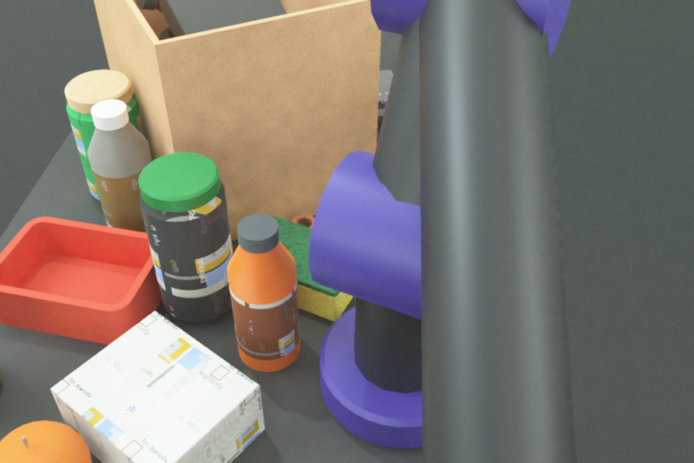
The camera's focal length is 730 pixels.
[request] How long would a straight line from the jar at [188, 234] to the bottle at [264, 296] be? Use a full sentence.
[reply] Taking depth into account, the jar at [188, 234] and the bottle at [264, 296] are 3.2 inches apart.
[request] Can you tell how far the jar at [188, 234] is from the camera? Use a full sentence.
[reply] Relative to the camera, the jar at [188, 234] sits at a depth of 22.4 inches.
[request] Is the tray at [77, 275] nearer to the point the photo was taken from than the box at [160, 400]? True or false?
[reply] False.
[request] Give me the depth of the bottle at [264, 296]. Use a full sentence.
[reply] The depth at the bottle at [264, 296] is 21.4 inches.
[request] what depth is pixel [594, 11] at
Use a full sentence.
[reply] Looking through the camera, pixel [594, 11] is about 111.0 inches away.
[request] Identify the one closer to the camera: pixel [316, 160] or pixel [678, 462]. Use a full sentence.
[reply] Weighing pixel [316, 160] against pixel [678, 462] for camera distance, the nearer is pixel [316, 160].
[request] Range to pixel [588, 339]? Use a full sentence.
[reply] Along the camera's viewing axis, pixel [588, 339] is 62.9 inches out.
[request] checking depth order, pixel [419, 335] or pixel [527, 414] nearer the camera? Use a full sentence.
[reply] Checking pixel [419, 335] against pixel [527, 414], the one with less depth is pixel [527, 414].
